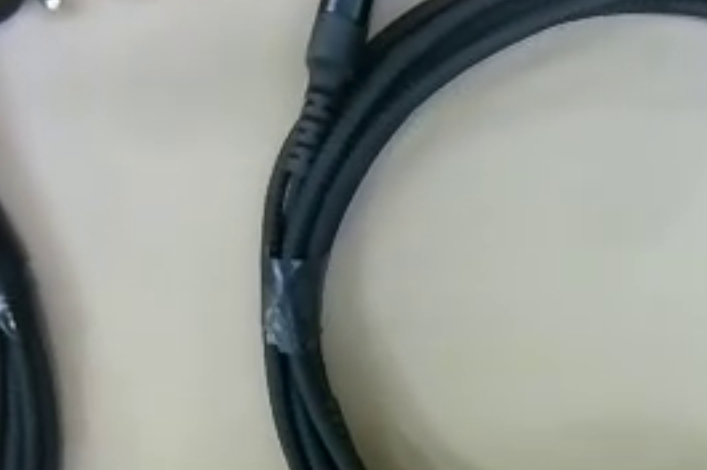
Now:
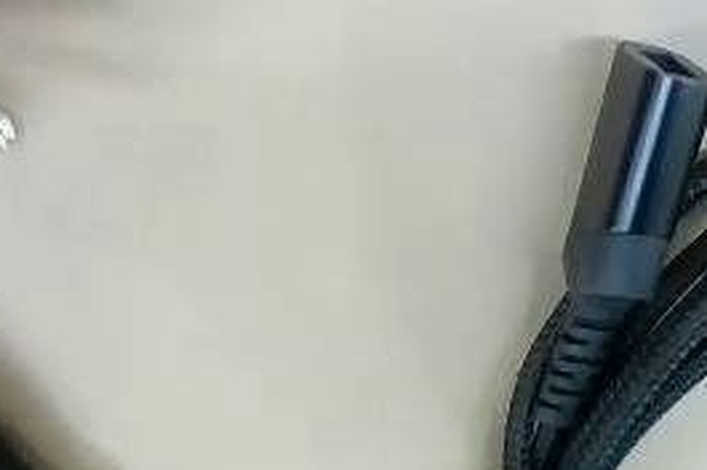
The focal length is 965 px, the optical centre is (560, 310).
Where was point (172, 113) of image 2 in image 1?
[158, 23]
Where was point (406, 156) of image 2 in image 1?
[288, 71]
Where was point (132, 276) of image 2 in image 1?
[113, 126]
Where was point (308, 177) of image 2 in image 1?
[228, 76]
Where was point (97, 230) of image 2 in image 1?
[100, 92]
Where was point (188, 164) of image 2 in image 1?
[161, 57]
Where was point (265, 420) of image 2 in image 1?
[173, 245]
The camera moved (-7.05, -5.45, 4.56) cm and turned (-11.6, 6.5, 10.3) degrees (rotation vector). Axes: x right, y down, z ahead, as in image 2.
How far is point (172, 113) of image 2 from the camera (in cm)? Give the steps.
Match in image 1: (158, 23)
Lens distortion: too large to triangulate
Depth by eye ~ 12.3 cm
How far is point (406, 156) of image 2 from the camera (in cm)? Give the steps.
Match in image 1: (288, 71)
Lens distortion: too large to triangulate
Depth by eye ~ 13.1 cm
